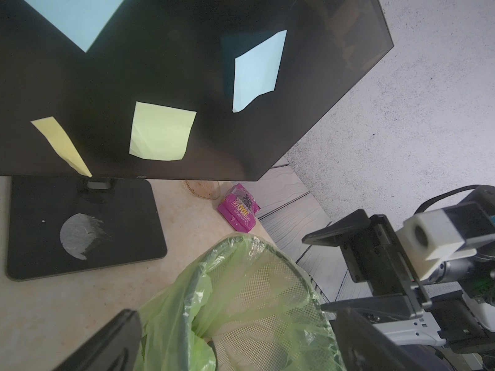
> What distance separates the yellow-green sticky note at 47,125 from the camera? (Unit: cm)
20.9 centimeters
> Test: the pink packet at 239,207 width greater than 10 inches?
no
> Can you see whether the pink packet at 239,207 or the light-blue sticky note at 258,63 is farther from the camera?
the pink packet
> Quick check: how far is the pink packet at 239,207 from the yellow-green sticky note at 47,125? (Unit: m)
0.517 meters
